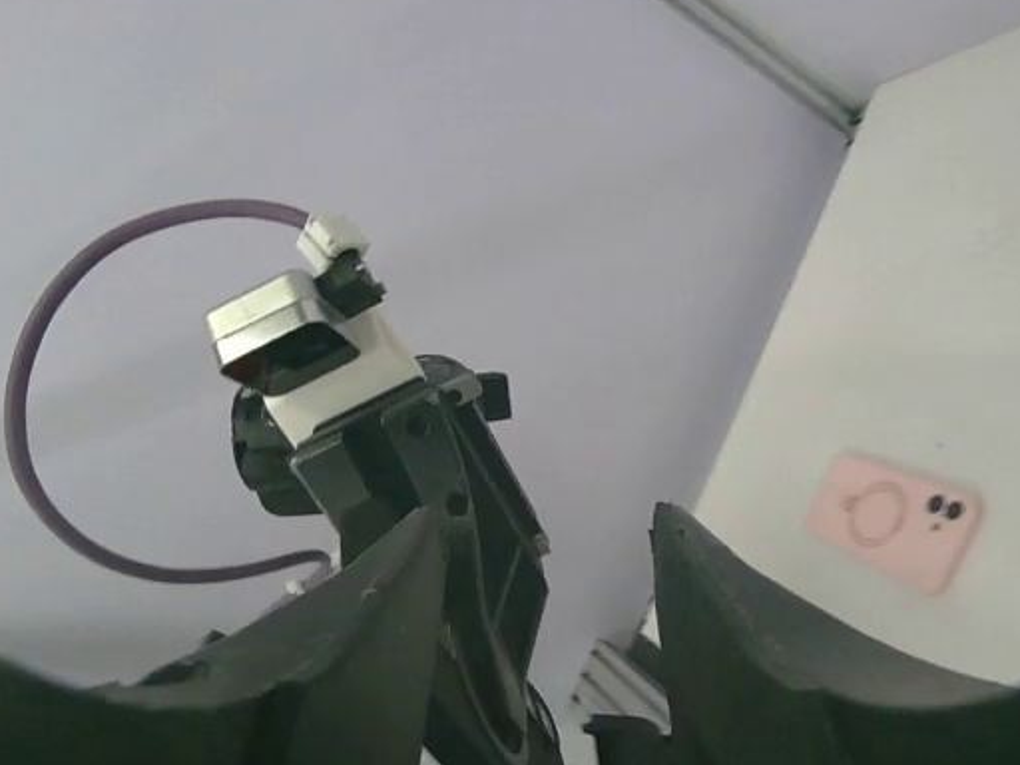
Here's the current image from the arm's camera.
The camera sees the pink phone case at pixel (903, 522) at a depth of 60.9 cm.
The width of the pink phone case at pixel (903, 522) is 8.2 cm.
